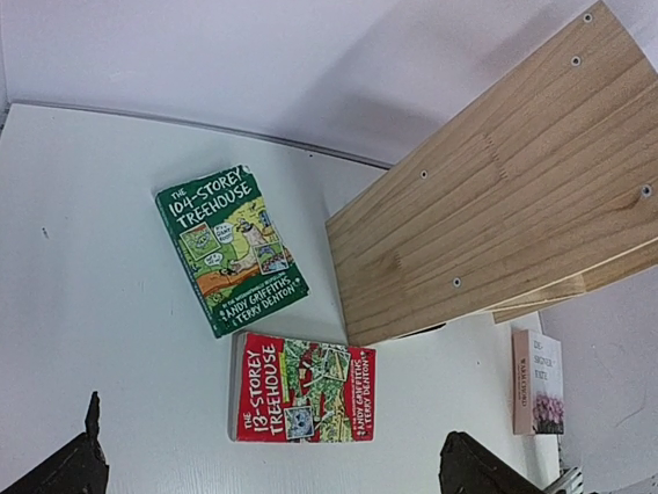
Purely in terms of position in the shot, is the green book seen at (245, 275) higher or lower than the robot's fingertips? higher
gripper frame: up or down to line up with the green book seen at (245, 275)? down
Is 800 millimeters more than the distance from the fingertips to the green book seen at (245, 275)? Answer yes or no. yes
